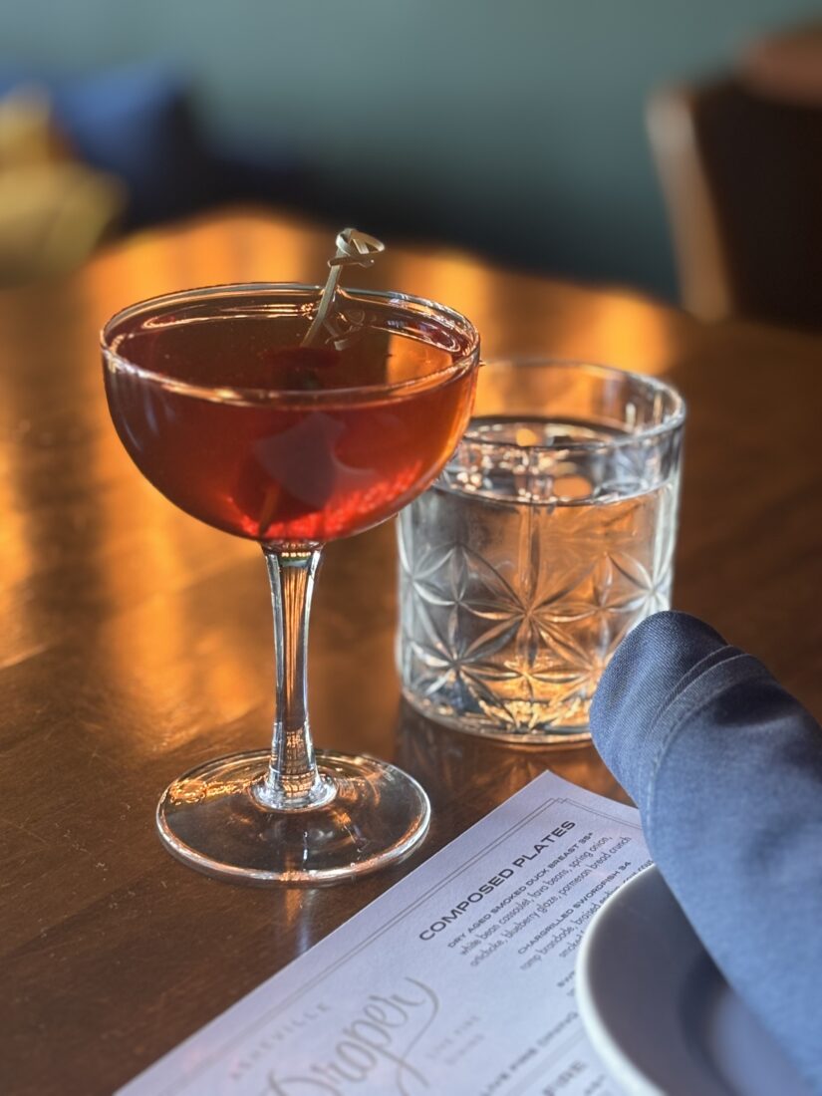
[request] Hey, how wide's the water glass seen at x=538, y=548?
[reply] ~7.5 centimetres
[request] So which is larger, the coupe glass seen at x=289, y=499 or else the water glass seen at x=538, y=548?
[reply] The coupe glass
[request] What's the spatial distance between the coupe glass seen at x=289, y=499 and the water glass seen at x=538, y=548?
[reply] ~10.1 centimetres
